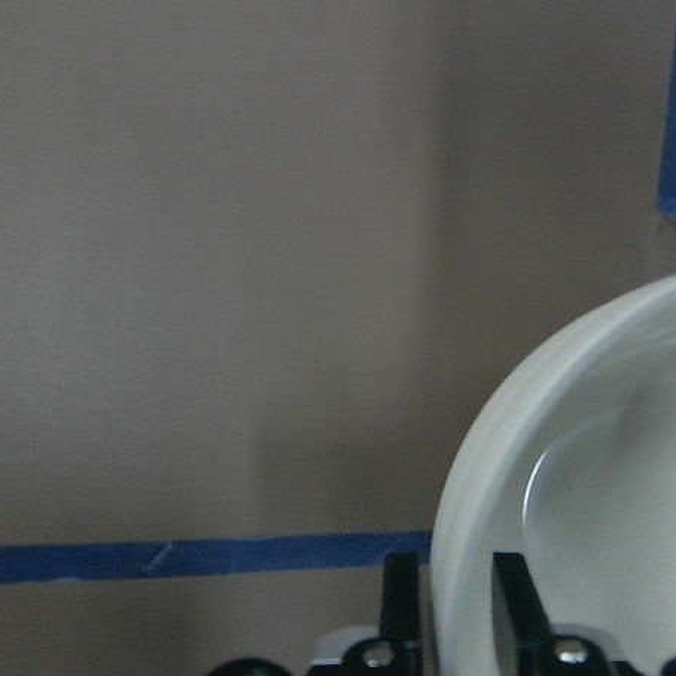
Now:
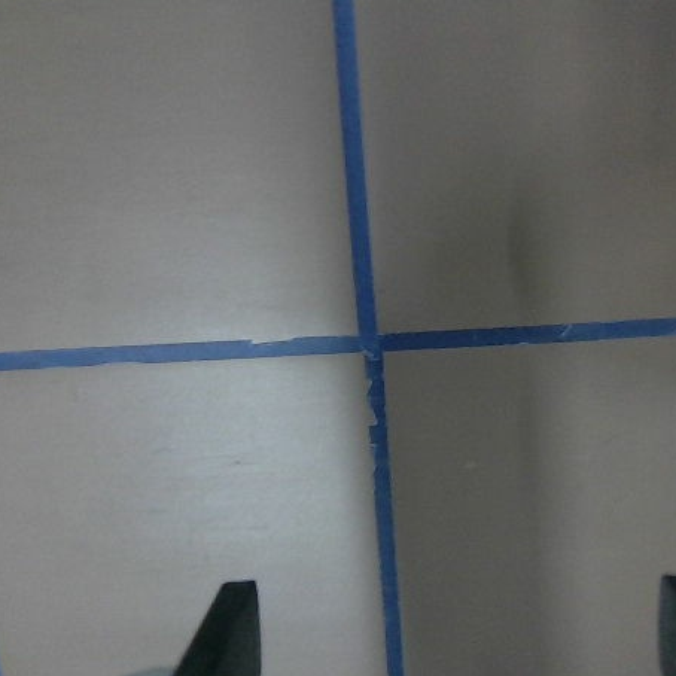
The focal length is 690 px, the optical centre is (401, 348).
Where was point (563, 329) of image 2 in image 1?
[156, 553]
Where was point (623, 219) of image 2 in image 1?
[278, 344]
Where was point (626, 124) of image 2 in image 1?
[284, 161]
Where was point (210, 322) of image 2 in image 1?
out of view
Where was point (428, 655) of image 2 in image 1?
out of view
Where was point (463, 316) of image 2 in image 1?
out of view
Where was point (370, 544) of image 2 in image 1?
out of view
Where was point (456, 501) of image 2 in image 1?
out of view
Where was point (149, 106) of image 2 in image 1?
out of view
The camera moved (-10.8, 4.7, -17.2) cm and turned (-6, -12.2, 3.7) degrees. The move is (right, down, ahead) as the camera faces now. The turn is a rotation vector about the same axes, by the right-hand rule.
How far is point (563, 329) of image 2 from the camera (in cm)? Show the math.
Match in image 1: (156, 553)
Lens distortion: small
Corrected for the turn = (156, 553) rotated by (6, 12.2, -3.7) degrees = (326, 478)
Disparity in x = 326 - 563 = -237 px
Pixels from centre = 326 - 401 = -75 px
Depth = (focal length · move right - pixels from centre · move ahead) / disparity = (690 · (-10.8) - (-75) · (-17.2)) / (-237) = (-7452 - 1290) / (-237) = -8742 / (-237) = 36.9 cm
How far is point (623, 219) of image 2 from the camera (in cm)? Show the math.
Match in image 1: (278, 344)
Lens distortion: small
Corrected for the turn = (278, 344) rotated by (6, 12.2, -3.7) degrees = (424, 275)
Disparity in x = 424 - 623 = -199 px
Pixels from centre = 424 - 401 = 23 px
Depth = (focal length · move right - pixels from centre · move ahead) / disparity = (690 · (-10.8) - 23 · (-17.2)) / (-199) = (-7452 - (-395.6)) / (-199) = -7056.4 / (-199) = 35.5 cm
